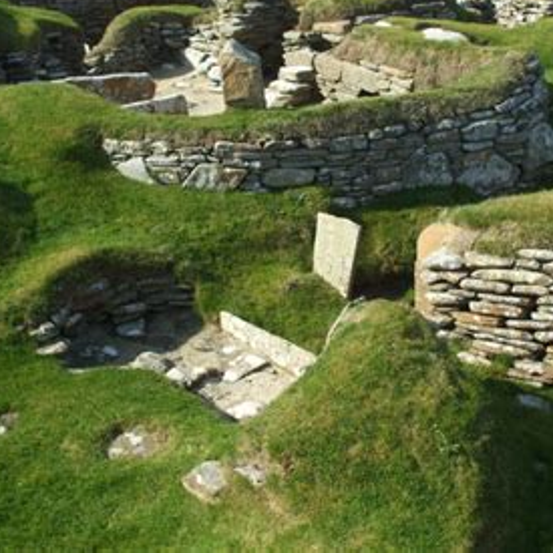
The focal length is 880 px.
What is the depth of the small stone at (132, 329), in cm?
1131.2
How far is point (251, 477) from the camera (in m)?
7.89
